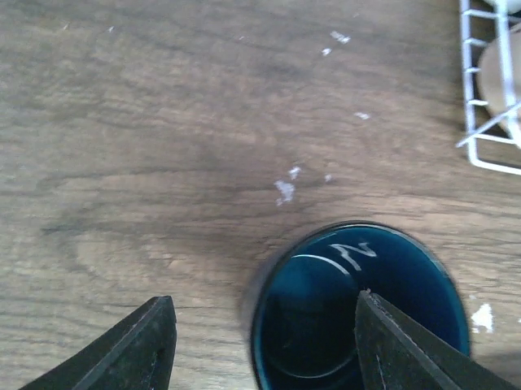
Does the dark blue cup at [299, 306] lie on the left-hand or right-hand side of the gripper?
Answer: right
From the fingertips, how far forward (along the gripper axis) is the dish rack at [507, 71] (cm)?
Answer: 15.7 cm
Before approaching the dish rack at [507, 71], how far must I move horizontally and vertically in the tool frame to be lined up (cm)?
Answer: right 16.4 cm; up 6.0 cm
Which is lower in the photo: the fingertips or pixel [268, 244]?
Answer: the fingertips
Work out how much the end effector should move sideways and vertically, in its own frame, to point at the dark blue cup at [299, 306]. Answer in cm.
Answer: right 2.1 cm; down 7.2 cm
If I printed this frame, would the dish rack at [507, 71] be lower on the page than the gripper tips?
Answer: no
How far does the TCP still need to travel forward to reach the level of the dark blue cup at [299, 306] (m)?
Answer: 0.078 m
